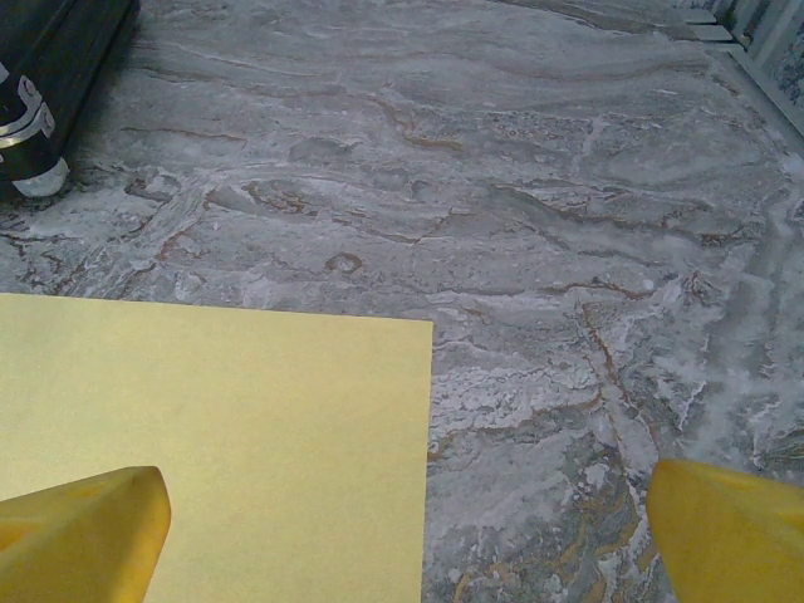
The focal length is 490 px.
What distance is the black case near (x=57, y=43) from the robot's fingertips? Measure in millimetres. Answer in JSON. -> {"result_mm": 249}
What about the paper near (x=280, y=421), within 130 millimetres of the jaw tips? Answer in JSON. -> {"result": true}
